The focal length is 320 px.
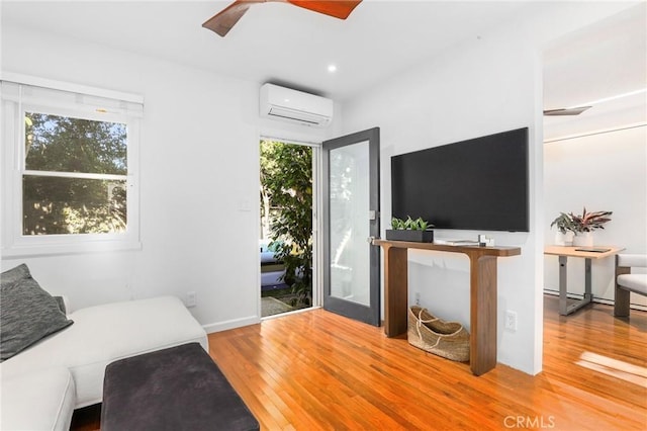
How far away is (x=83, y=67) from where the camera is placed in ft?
8.43

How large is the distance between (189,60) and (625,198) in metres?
5.19

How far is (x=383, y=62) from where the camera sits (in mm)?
2967

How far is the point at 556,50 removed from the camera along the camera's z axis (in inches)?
88.3

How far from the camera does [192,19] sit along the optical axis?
2.33m

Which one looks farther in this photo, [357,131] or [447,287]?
[357,131]

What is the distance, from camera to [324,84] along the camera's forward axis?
11.3 ft

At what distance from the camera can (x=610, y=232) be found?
401 centimetres

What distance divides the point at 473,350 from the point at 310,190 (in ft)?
9.10

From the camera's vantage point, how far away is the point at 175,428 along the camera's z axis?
43.1 inches

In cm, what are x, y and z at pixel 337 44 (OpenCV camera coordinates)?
(11, -143, 263)

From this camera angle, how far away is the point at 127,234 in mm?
2754

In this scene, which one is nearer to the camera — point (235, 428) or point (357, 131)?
point (235, 428)

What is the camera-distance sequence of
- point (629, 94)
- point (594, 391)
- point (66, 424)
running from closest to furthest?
1. point (66, 424)
2. point (594, 391)
3. point (629, 94)

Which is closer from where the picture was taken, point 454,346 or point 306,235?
point 454,346

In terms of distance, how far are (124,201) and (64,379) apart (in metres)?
1.68

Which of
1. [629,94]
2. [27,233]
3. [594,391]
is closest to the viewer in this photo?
[594,391]

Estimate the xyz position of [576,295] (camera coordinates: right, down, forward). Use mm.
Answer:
(3397, 1078, 4227)

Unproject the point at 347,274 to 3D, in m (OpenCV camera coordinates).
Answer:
(0.28, 0.70, 3.71)

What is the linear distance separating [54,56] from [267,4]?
5.81ft

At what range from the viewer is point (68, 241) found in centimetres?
253

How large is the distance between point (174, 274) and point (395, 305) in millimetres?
2093

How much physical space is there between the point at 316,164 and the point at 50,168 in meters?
2.61
